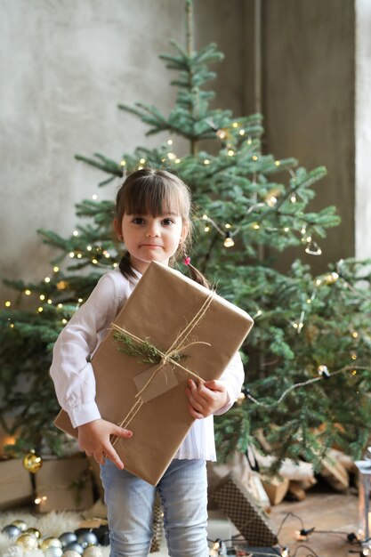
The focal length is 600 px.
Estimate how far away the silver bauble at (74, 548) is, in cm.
195.4
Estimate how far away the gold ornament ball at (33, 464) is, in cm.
232.8
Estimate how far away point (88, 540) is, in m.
2.04
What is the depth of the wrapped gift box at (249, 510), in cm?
210.5
